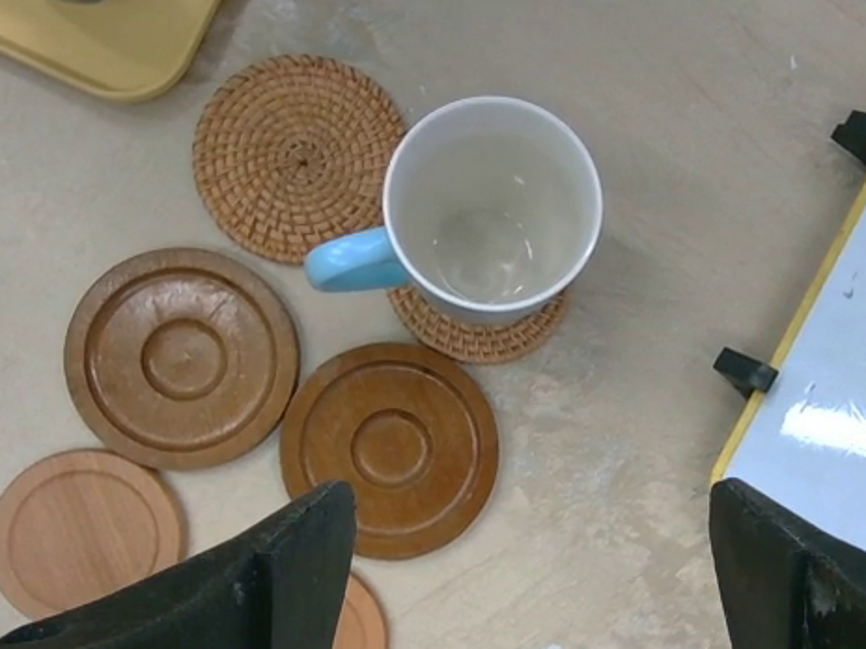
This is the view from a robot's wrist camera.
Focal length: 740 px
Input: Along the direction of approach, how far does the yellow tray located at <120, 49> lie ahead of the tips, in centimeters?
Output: 28.8 centimeters from the fingertips.
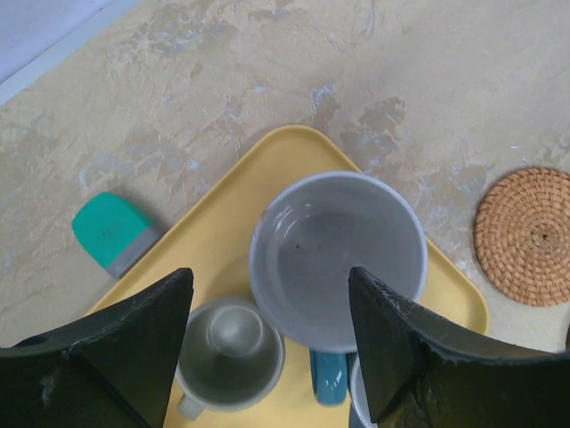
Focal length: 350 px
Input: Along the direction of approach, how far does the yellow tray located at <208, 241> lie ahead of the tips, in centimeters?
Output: 7.7 centimeters from the fingertips.
